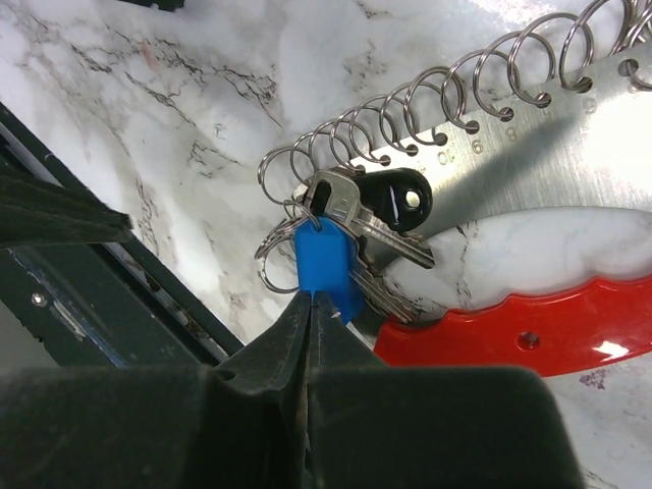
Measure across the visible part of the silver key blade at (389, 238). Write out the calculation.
Physical span ≈ 3.2 cm
Edge pixels: (355, 217), (433, 266)
Span in the image = √((433 - 355)² + (266 - 217)²) = 92 px
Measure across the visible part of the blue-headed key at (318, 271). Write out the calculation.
Physical span ≈ 2.2 cm
Edge pixels: (297, 275), (353, 267)
Span in the image = √((353 - 297)² + (275 - 267)²) = 57 px
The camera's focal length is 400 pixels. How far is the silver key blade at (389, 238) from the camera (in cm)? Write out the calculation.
Distance = focal length × physical span / span in the image = 400 × 3.2 / 92 = 13.9 cm
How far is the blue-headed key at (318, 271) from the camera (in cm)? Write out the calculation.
Distance = focal length × physical span / span in the image = 400 × 2.2 / 57 = 15.4 cm
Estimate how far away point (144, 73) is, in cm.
18.4
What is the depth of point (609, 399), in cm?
13.2
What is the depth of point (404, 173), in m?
0.135
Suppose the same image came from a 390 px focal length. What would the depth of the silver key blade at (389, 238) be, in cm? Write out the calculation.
Distance = focal length × physical span / span in the image = 390 × 3.2 / 92 = 13.6 cm
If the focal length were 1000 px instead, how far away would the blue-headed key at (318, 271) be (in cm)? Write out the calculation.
Distance = focal length × physical span / span in the image = 1000 × 2.2 / 57 = 38.6 cm
